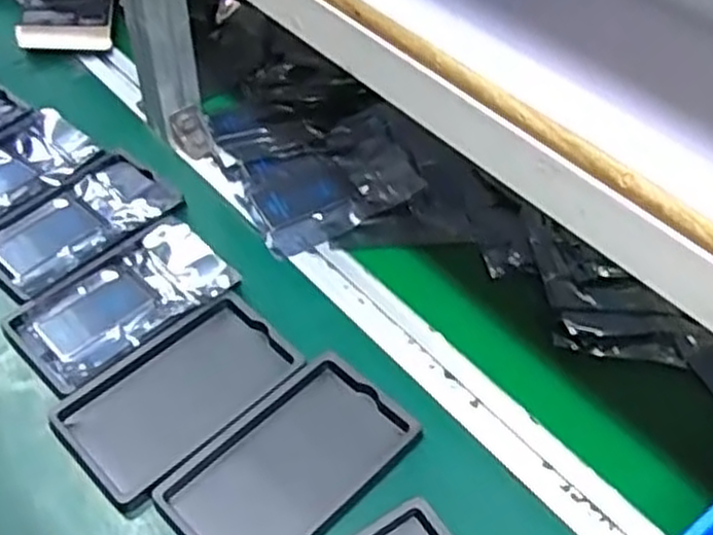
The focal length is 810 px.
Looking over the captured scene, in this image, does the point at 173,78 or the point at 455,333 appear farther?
the point at 173,78

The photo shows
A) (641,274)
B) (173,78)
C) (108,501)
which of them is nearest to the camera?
(641,274)

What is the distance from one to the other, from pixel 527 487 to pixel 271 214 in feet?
0.980

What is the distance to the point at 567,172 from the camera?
1.409 ft

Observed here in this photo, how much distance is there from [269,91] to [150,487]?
1.400 ft

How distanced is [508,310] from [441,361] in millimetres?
71

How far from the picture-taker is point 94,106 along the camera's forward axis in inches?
30.93

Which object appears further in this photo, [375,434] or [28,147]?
[28,147]

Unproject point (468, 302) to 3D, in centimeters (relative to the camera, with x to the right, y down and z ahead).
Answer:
(8.8, 2.8, 64.2)

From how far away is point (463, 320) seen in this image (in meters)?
0.640

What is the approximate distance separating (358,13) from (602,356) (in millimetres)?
299

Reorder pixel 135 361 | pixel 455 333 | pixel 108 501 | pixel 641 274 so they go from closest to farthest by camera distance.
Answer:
pixel 641 274
pixel 108 501
pixel 135 361
pixel 455 333

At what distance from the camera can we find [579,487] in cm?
53.7

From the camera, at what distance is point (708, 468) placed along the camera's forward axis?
563 millimetres

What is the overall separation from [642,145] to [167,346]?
350 mm

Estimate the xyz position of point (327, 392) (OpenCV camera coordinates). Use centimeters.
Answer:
(-2.0, 8.7, 56.4)

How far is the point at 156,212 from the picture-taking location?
0.669 m

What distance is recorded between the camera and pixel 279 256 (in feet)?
2.125

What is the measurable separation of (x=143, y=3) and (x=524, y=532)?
491 millimetres

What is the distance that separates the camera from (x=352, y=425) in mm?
540

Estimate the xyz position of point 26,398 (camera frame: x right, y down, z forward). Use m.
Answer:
(-0.232, 0.092, 0.561)

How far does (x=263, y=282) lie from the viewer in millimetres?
628
